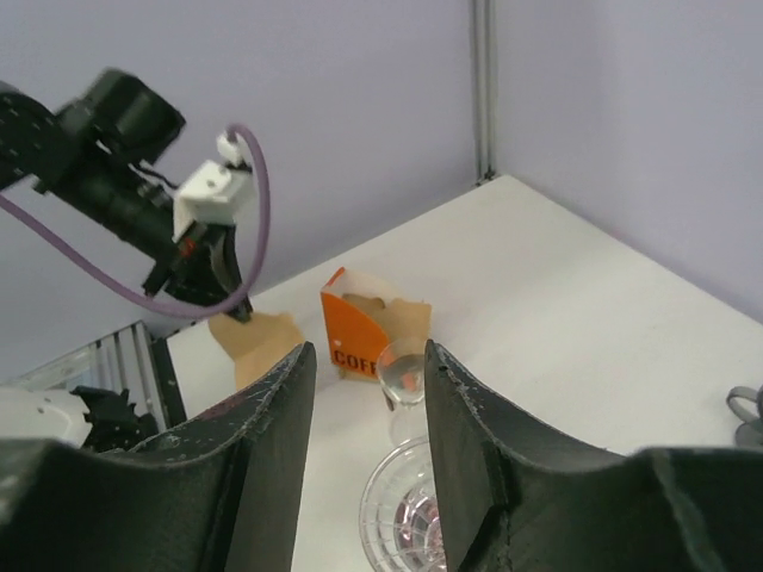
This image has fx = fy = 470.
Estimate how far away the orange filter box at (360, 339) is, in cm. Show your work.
Real size ≈ 13.8 cm
Endpoints: (343, 372), (390, 285)
Apparent size = sqrt((390 - 343)^2 + (372 - 285)^2) = 99 px
Distance = focal length * real size / apparent size = 470 * 13.8 / 99 = 65.5 cm
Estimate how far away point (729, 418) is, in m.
0.519
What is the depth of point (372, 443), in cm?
57.1
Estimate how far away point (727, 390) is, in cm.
54.3
